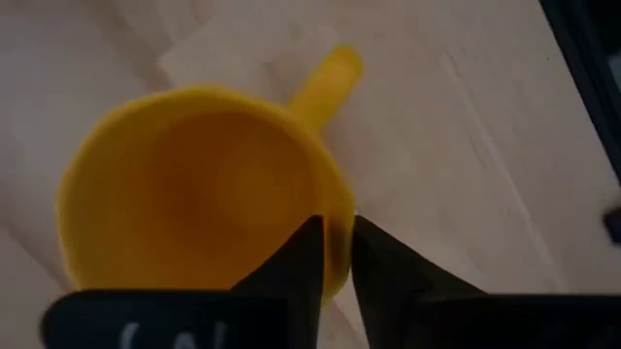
The yellow-orange mug at x=199, y=194 is on the left or the right of the end effector? left
Depth of the yellow-orange mug at x=199, y=194 from the viewer? Report lengths in inches. Roughly is fine. Digits only. 6
